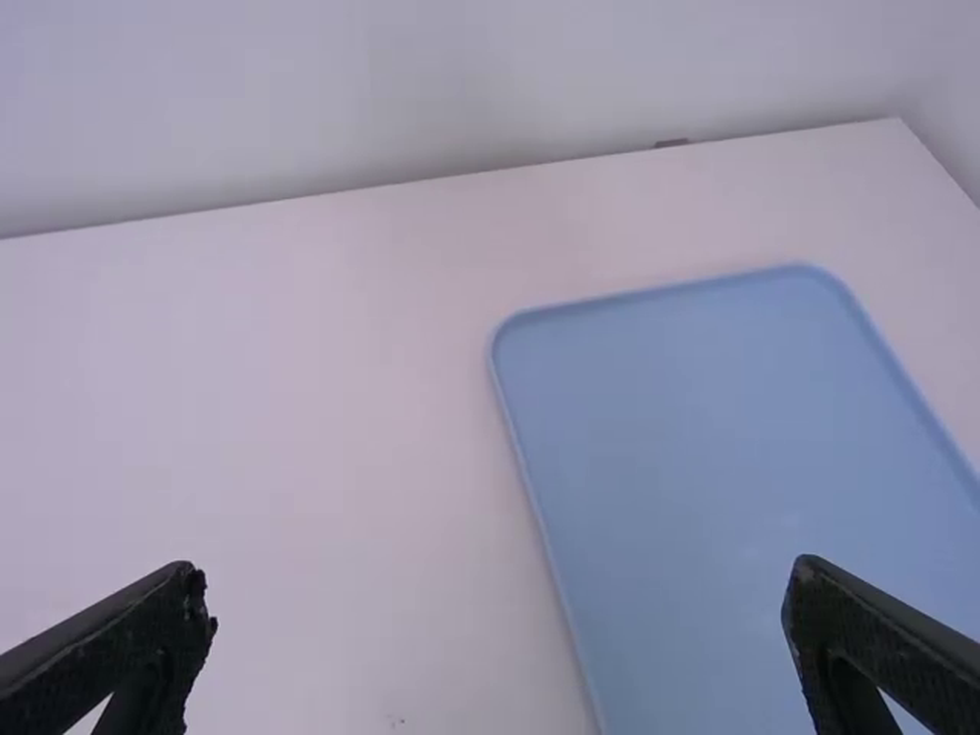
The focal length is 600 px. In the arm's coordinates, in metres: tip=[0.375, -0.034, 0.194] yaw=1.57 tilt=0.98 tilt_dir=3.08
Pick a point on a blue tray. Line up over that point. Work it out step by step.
Blue tray: pixel (712, 429)
Spot straight below the gripper: (456, 681)
Error right in the picture ≈ 0.156 m
Error up in the picture ≈ 0.141 m
Picture right, in the arm's axes = (cos(yaw), sin(yaw)) = (cos(1.57), sin(1.57)) = (0.001, 1.000)
Picture up, in the arm's axes = (-sin(yaw), cos(yaw)) = (-1.000, 0.001)
Move = error right × picture right + error up × picture up = 0.156 × (0.001, 1.000) + 0.141 × (-1.000, 0.001) = (-0.141, 0.156) m
New position = tip + move = (0.375, -0.034) + (-0.141, 0.156) = (0.234, 0.122) m
Length of the move = √((-0.141)² + 0.156²) = 0.210 m
Already lined up (within 0.02 m)? 0.210 ≥ 0.02, so no
